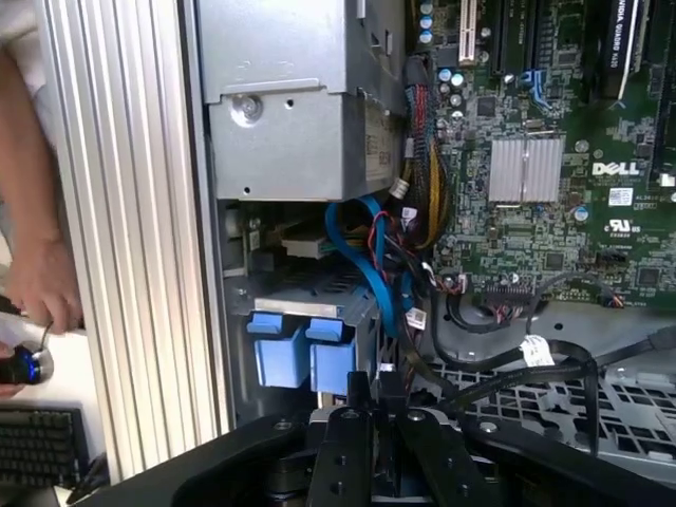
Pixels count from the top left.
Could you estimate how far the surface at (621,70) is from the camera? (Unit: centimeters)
about 19.9 cm

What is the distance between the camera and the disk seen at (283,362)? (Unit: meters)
about 0.214 m

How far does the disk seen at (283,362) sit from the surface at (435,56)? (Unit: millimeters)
about 220 mm

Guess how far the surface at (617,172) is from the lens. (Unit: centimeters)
about 26.6 cm

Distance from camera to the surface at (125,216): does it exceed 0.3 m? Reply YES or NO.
YES

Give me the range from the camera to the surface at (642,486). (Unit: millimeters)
about 78 mm

